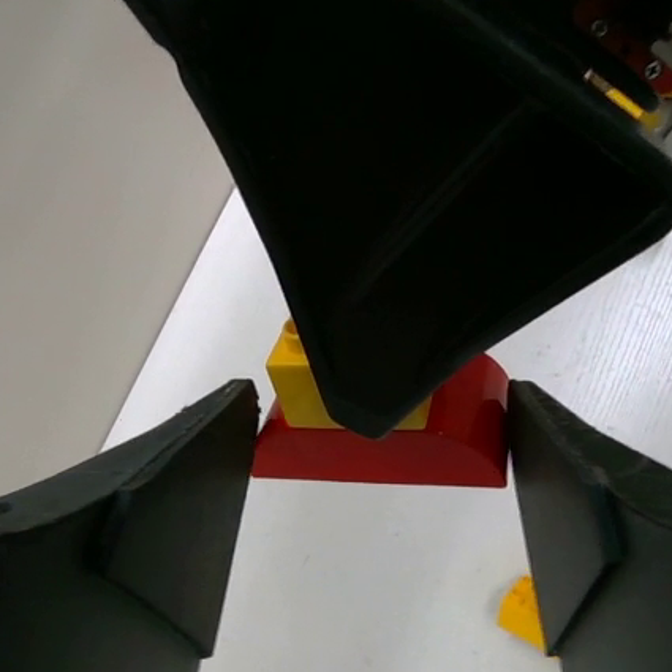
Along the horizontal axis, is the red lego at (459, 451) to the left of the gripper? Write 1 for yes and 0 for no.

0

Imagine someone sliding the red lego at (459, 451) over to the studded yellow block at (288, 366). Right or left, in the image?

left

